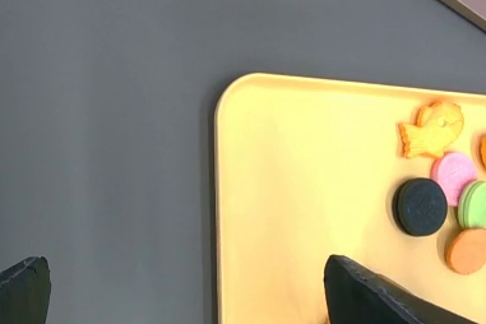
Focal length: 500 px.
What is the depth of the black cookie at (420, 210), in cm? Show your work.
Physical size: about 4.3 cm
Endpoints: (420, 179), (420, 235)
Size in the image = 235 - 179 = 56 px
Depth = focal length * physical size / size in the image = 500 * 4.3 / 56 = 38.4 cm
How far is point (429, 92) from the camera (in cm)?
39.0
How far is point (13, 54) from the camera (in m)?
0.30
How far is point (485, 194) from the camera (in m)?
0.40
